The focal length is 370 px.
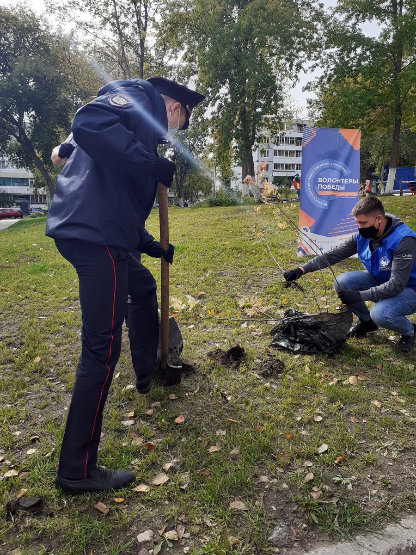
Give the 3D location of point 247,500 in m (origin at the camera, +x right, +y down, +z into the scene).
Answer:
(0.22, 1.22, 2.05)

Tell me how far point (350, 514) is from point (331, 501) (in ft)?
0.34

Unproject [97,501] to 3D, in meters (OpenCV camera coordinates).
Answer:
(-0.60, 1.22, 2.03)

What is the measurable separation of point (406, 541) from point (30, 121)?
3146 cm

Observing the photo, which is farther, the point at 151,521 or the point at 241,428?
the point at 241,428

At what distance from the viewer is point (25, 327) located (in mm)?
4410

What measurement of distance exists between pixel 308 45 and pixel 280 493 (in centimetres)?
2337

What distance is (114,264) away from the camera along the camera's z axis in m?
2.08

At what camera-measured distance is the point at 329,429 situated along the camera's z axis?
102 inches

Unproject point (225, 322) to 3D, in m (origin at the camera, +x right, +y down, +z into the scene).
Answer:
(0.21, 0.53, 4.46)

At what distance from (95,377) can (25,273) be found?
19.4 feet

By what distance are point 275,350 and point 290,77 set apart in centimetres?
2129

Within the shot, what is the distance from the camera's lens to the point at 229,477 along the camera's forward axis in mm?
2170

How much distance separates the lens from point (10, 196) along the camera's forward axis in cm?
6481

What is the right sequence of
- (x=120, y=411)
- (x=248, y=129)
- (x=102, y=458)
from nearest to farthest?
(x=102, y=458), (x=120, y=411), (x=248, y=129)

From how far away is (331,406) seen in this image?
2.83 metres

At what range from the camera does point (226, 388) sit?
123 inches

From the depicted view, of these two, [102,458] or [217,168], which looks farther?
[217,168]

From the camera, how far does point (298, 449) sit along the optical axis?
240 centimetres

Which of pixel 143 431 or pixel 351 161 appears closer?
pixel 143 431

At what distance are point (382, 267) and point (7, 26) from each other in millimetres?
31483

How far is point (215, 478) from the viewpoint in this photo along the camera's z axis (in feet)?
7.12

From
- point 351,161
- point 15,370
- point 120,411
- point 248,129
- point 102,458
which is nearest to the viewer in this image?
point 102,458
